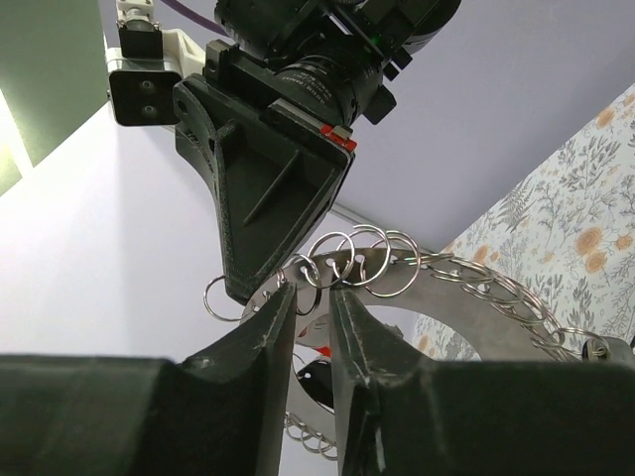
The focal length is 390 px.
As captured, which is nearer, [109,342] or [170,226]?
[109,342]

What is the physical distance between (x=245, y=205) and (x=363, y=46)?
155mm

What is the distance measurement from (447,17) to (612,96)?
566mm

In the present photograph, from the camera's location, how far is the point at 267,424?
2.85 inches

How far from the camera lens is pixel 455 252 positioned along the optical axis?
2.870 ft

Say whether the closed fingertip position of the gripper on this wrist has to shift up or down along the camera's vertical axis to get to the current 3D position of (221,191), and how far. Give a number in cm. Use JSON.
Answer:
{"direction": "up", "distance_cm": 4.3}

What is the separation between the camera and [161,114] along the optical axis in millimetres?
241

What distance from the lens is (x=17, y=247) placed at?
73.9 cm

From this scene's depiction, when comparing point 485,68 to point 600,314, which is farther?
point 485,68

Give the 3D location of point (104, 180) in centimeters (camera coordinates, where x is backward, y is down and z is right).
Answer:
(-86.6, -14.1, -48.7)

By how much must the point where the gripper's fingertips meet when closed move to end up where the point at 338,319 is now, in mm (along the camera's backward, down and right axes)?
(44, 2, 9)

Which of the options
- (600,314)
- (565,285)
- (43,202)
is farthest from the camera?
(43,202)

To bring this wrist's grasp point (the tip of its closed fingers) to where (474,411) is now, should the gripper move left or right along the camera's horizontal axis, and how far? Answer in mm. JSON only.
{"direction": "right", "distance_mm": 16}

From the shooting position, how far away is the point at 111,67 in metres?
0.209

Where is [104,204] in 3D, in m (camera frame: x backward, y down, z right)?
(-0.835, -0.084, -0.470)

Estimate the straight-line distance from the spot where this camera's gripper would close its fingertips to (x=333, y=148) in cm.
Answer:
7.6

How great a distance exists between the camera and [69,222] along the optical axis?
79.3cm

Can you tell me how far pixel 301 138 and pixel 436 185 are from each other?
2.447 ft

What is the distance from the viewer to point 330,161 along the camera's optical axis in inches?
7.60

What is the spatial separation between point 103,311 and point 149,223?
8.40 inches

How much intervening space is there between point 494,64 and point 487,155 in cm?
18.2

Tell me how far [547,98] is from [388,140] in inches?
11.94

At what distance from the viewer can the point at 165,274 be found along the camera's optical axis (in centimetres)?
79.7

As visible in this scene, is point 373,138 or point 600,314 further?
point 373,138

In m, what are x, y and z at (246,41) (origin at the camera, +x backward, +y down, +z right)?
(-0.257, -0.136, -0.049)

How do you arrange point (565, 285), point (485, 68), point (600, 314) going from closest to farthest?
point (600, 314) < point (565, 285) < point (485, 68)

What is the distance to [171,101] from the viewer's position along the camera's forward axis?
0.237 m
